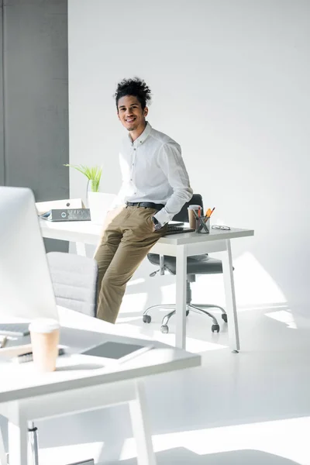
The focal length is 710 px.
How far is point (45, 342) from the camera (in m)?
1.82
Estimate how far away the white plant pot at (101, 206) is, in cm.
475.8
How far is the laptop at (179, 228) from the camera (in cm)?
452.0
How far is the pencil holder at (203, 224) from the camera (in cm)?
443.0
